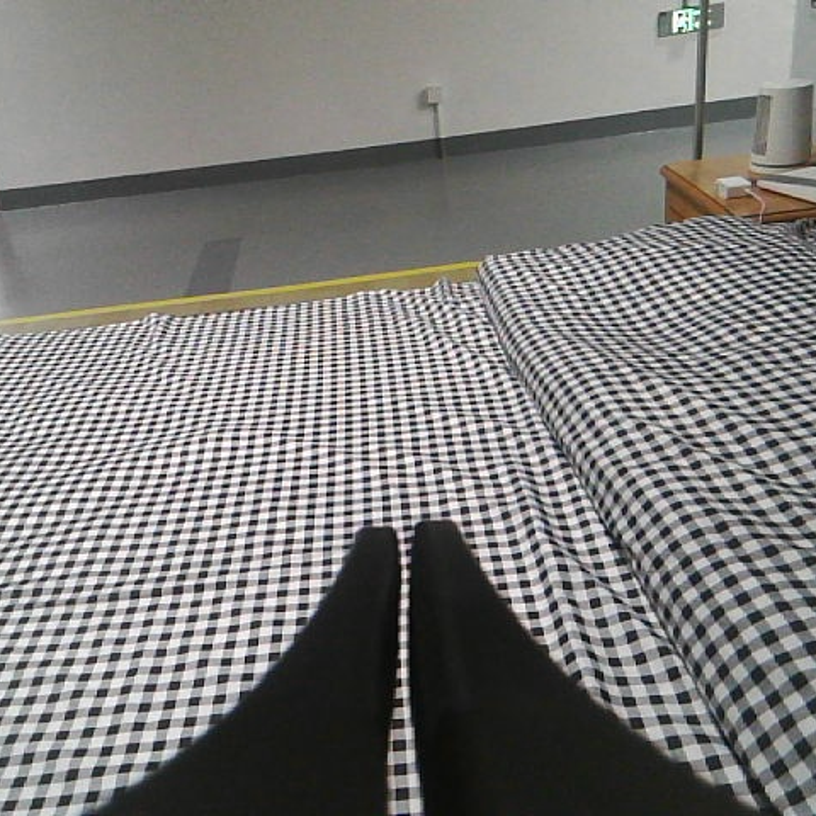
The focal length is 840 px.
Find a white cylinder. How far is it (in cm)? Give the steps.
Position in the image: (786, 102)
Endpoints: (781, 168), (784, 81)
Size in the image = sqrt((784 - 781)**2 + (168 - 81)**2) = 87 px
True size ~ 18.0 cm
Depth = focal length * true size / size in the image = 840 * 18.0 / 87 = 173.8 cm
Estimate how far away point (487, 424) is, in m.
1.034
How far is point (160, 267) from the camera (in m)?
3.379
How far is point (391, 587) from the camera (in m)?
0.107
